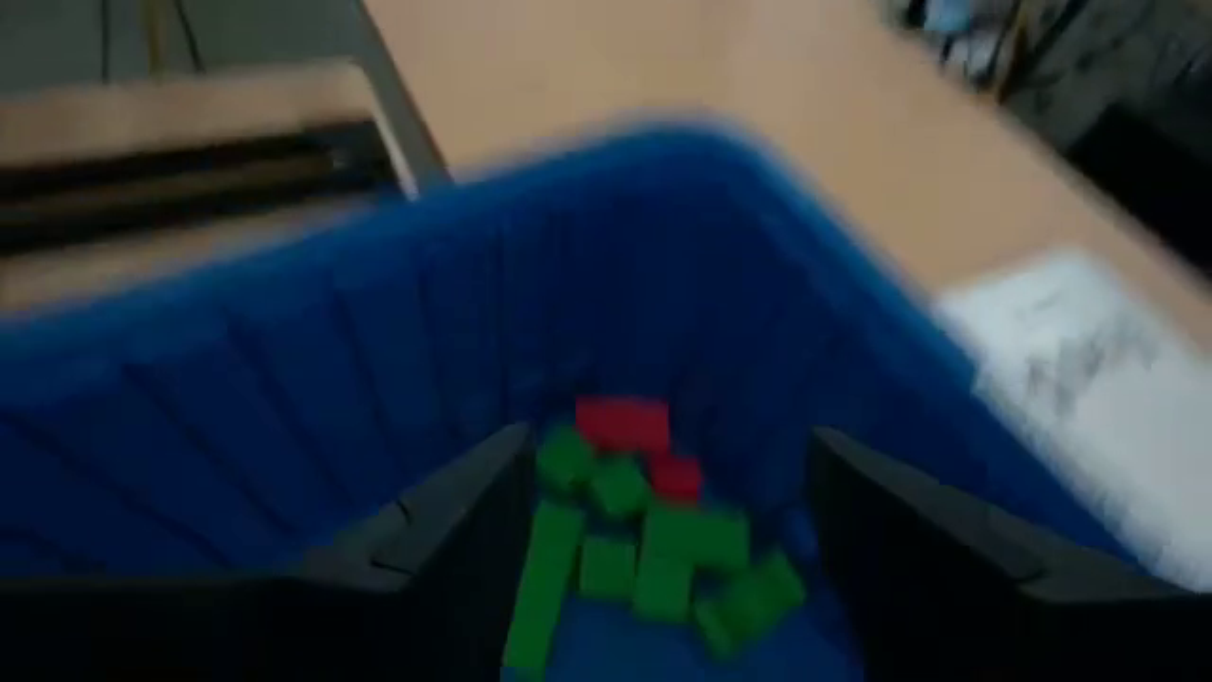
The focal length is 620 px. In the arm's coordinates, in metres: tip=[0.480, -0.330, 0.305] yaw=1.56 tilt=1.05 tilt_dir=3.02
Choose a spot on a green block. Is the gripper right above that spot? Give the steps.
Green block: at (608, 556)
Where the gripper would land: below the image
Error right in the image ~ 0.037 m
Error up in the image ~ 0.067 m
Image right, in the arm's axes = (cos(yaw), sin(yaw)) = (cos(1.56), sin(1.56)) = (0.011, 1.000)
Image up, in the arm's axes = (-sin(yaw), cos(yaw)) = (-1.000, 0.011)
Move = error right * image right + error up * image up = 0.037 * (0.011, 1.000) + 0.067 * (-1.000, 0.011) = (-0.067, 0.038) m
New position = tip + move = (0.480, -0.330) + (-0.067, 0.038) = (0.413, -0.292) m
Distance to move = sqrt((-0.067)**2 + 0.038**2) = 0.077 m
Lined up (within 0.02 m)? 0.077 >= 0.02, so no
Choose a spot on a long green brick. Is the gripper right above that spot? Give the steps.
Long green brick: at (557, 527)
Where the gripper would land: below the image
Error right in the image ~ 0.010 m
Error up in the image ~ 0.086 m
Image right, in the arm's axes = (cos(yaw), sin(yaw)) = (cos(1.56), sin(1.56)) = (0.011, 1.000)
Image up, in the arm's axes = (-sin(yaw), cos(yaw)) = (-1.000, 0.011)
Move = error right * image right + error up * image up = 0.010 * (0.011, 1.000) + 0.086 * (-1.000, 0.011) = (-0.086, 0.011) m
New position = tip + move = (0.480, -0.330) + (-0.086, 0.011) = (0.394, -0.319) m
Distance to move = sqrt((-0.086)**2 + 0.011**2) = 0.087 m
Lined up (within 0.02 m)? 0.087 >= 0.02, so no
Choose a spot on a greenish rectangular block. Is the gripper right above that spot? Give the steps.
Greenish rectangular block: at (701, 537)
Where the gripper would land: below the image
Error right in the image ~ 0.089 m
Error up in the image ~ 0.080 m
Image right, in the arm's axes = (cos(yaw), sin(yaw)) = (cos(1.56), sin(1.56)) = (0.011, 1.000)
Image up, in the arm's axes = (-sin(yaw), cos(yaw)) = (-1.000, 0.011)
Move = error right * image right + error up * image up = 0.089 * (0.011, 1.000) + 0.080 * (-1.000, 0.011) = (-0.079, 0.090) m
New position = tip + move = (0.480, -0.330) + (-0.079, 0.090) = (0.401, -0.240) m
Distance to move = sqrt((-0.079)**2 + 0.090**2) = 0.120 m
Lined up (within 0.02 m)? 0.120 >= 0.02, so no
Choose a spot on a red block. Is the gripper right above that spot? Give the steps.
Red block: at (620, 423)
Where the gripper would land: below the image
Error right in the image ~ 0.044 m
Error up in the image ~ 0.151 m
Image right, in the arm's axes = (cos(yaw), sin(yaw)) = (cos(1.56), sin(1.56)) = (0.011, 1.000)
Image up, in the arm's axes = (-sin(yaw), cos(yaw)) = (-1.000, 0.011)
Move = error right * image right + error up * image up = 0.044 * (0.011, 1.000) + 0.151 * (-1.000, 0.011) = (-0.151, 0.046) m
New position = tip + move = (0.480, -0.330) + (-0.151, 0.046) = (0.329, -0.284) m
Distance to move = sqrt((-0.151)**2 + 0.046**2) = 0.158 m
Lined up (within 0.02 m)? 0.158 >= 0.02, so no
